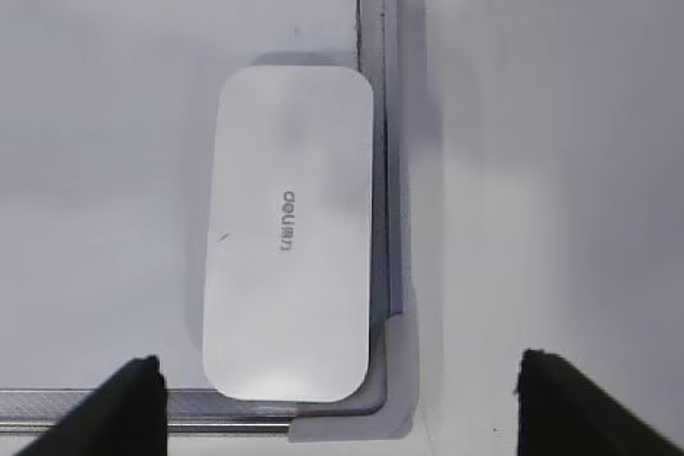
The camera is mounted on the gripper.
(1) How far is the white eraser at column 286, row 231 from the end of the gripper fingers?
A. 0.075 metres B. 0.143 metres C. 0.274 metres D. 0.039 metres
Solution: B
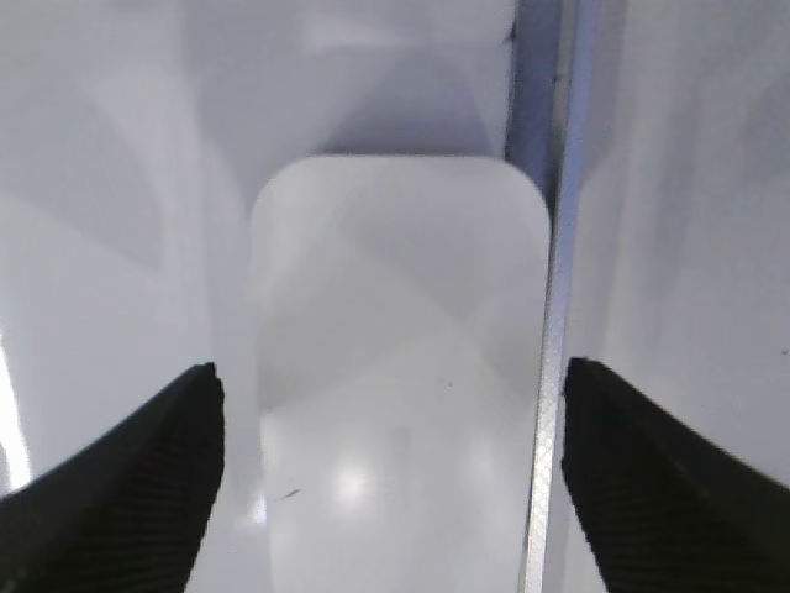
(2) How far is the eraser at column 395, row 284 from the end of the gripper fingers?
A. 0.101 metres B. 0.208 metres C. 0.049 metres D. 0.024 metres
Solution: D
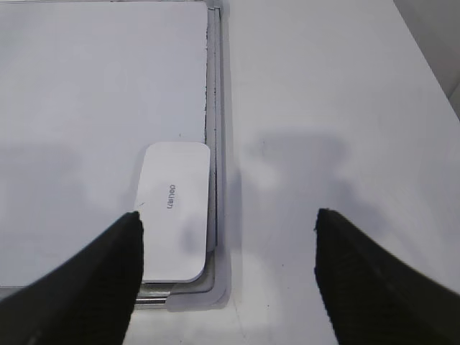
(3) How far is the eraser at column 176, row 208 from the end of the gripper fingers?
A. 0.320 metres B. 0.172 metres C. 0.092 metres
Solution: B
